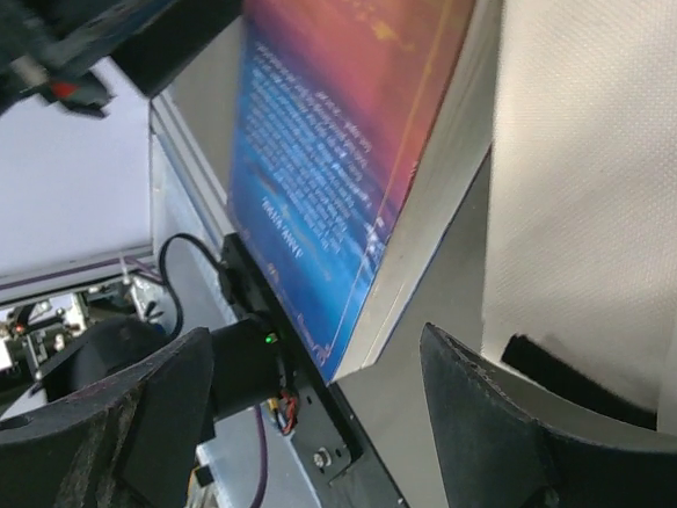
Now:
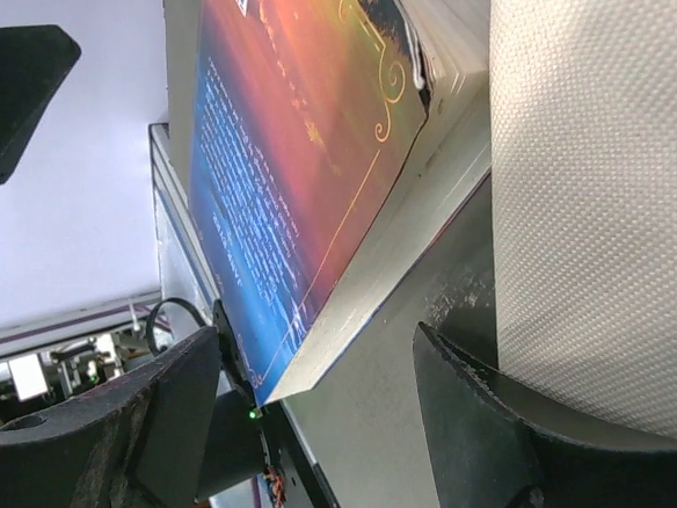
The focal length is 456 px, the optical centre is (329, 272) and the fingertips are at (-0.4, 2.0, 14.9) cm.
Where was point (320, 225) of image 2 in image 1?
[393, 117]
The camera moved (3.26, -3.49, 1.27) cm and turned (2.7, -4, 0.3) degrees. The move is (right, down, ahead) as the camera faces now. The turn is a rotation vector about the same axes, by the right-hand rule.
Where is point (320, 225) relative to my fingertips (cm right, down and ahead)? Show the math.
In image 1: (393, 117)
Lens distortion: small
Without the rotation = (393, 117) rotated by (-2.7, 4, -0.3) degrees = (424, 138)
Disparity in x = 424 - 320 = 104 px
Pixels from centre = 424 - 329 = 95 px
Depth = (focal length · move right - pixels from centre · move ahead) / disparity = (456 · 3.26 - 95 · 1.27) / 104 = (1486.56 - 120.65) / 104 = 1365.91 / 104 = 13.1 cm
Right of the camera = (x - centre x) · depth / focal length = (320 - 329) · 13.1 / 456 = -0.3 cm
Down from the camera = (y - centre y) · depth / focal length = (225 - 272) · 13.1 / 456 = -1.4 cm
Offset = (right, down, depth) - fingertips = (-0.3, -1.4, 13.1) - (-0.4, 2.0, 14.9) = (0.1, -3.4, -1.8) cm
Between the fingers? no
